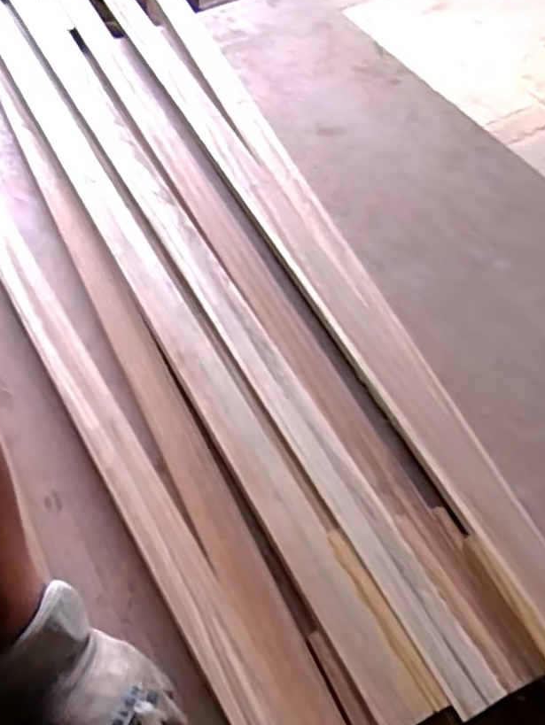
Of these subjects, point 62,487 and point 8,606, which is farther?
point 62,487

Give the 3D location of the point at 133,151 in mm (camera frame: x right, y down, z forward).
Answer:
(-169, -257, 835)

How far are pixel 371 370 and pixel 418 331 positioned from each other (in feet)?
0.41

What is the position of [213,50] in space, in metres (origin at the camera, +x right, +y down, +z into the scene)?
(-0.089, -0.464, 1.018)

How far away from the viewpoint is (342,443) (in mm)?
630

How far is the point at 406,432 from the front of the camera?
2.096ft

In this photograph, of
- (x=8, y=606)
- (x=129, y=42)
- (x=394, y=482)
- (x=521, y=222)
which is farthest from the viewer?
(x=129, y=42)

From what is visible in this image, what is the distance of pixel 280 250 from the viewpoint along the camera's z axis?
77.0 centimetres

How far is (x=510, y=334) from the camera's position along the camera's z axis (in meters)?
0.75

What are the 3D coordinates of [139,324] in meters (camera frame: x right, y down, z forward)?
(-0.136, -0.040, 0.709)

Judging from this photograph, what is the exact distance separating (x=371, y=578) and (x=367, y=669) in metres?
0.07

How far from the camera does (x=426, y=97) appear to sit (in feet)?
3.23

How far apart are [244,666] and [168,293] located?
0.36 metres

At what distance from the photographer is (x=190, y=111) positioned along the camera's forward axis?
908mm

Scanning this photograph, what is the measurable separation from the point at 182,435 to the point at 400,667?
0.856ft

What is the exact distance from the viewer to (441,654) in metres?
0.53

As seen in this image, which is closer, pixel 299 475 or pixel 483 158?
pixel 299 475

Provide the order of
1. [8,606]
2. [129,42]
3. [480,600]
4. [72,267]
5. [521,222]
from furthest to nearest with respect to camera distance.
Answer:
1. [129,42]
2. [521,222]
3. [72,267]
4. [480,600]
5. [8,606]

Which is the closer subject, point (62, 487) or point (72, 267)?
point (62, 487)

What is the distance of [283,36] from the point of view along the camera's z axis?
1066mm

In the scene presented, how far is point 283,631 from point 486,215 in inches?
20.91

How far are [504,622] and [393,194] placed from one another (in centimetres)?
50.7

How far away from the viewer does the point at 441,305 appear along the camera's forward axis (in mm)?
774
